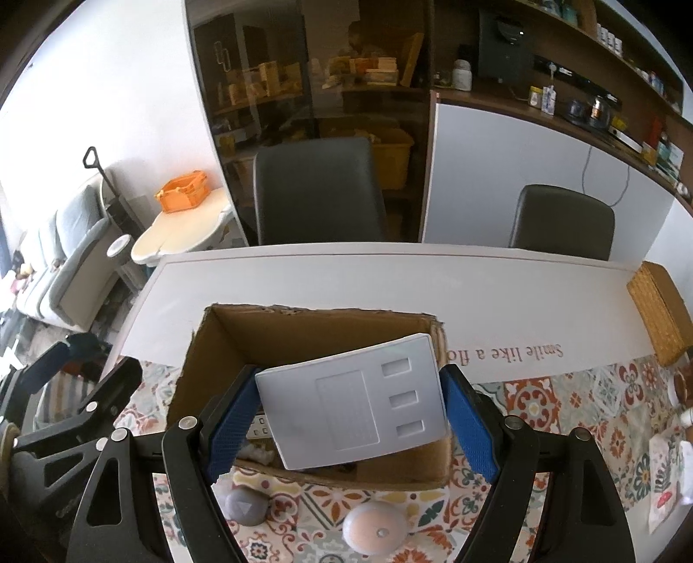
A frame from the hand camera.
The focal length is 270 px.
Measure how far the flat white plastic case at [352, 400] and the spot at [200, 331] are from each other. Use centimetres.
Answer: My estimate is 20.4 centimetres.
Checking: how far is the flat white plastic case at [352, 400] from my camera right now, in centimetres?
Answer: I'd estimate 10.2 centimetres.
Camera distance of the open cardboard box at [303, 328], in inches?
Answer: Depth: 10.4 inches.
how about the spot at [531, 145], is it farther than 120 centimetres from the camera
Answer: No
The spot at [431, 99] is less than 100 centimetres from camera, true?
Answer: Yes
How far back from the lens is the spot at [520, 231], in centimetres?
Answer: Somewhere near 49.0 centimetres.
